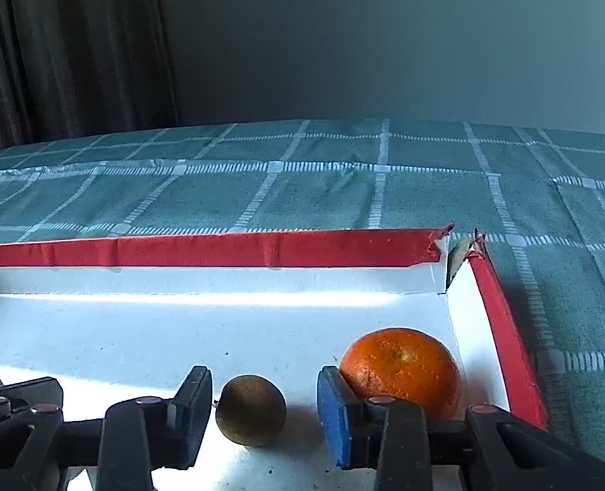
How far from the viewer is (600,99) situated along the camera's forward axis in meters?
0.793

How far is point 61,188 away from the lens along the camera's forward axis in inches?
16.33

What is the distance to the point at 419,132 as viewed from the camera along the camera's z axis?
473 millimetres

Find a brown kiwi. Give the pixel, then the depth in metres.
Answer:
[252,410], 0.156 metres

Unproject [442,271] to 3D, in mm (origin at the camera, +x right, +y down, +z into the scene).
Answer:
(70, 13, 228)

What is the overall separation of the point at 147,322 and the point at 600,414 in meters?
0.216

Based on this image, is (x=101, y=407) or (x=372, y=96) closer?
(x=101, y=407)

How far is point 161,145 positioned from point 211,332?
0.338 metres

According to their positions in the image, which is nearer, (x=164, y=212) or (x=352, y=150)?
(x=164, y=212)

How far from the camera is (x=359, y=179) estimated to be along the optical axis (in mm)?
370

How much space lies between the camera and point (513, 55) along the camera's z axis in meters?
0.852

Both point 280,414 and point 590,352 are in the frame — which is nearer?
point 280,414

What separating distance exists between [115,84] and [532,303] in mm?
1138

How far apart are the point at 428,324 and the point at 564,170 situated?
25.4 cm

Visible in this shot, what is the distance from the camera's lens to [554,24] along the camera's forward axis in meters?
0.774

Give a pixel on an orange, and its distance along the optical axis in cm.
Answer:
(401, 371), 15.2 cm

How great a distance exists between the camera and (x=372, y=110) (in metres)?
1.063

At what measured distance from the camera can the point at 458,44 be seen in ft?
2.945

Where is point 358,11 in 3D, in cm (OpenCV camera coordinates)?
(13.1, -52.0, 95.3)
